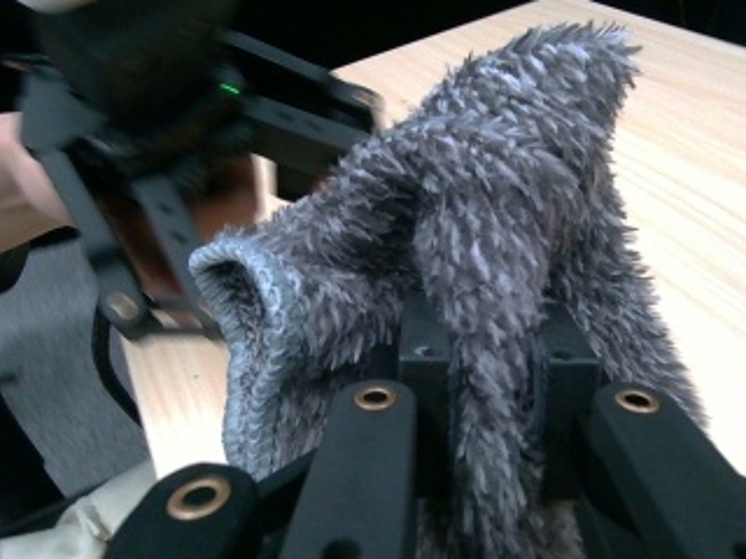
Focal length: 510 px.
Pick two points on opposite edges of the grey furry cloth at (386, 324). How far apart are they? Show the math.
Physical size: about 8.1 cm
Endpoints: (231, 353), (644, 276)
Apparent size = sqrt((644 - 231)^2 + (353 - 276)^2) = 420 px
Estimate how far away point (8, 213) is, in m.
0.231
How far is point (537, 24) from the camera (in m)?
0.593
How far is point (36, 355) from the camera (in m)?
1.225
